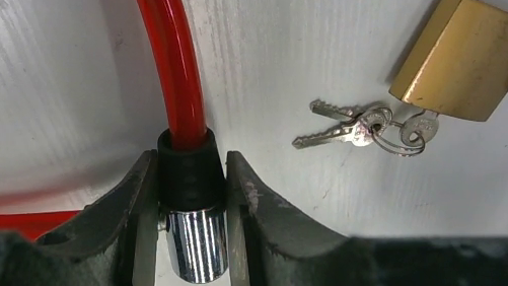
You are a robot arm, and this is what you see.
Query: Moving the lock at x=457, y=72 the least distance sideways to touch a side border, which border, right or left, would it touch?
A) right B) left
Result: A)
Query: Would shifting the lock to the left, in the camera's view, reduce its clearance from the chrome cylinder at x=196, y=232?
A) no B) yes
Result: B)
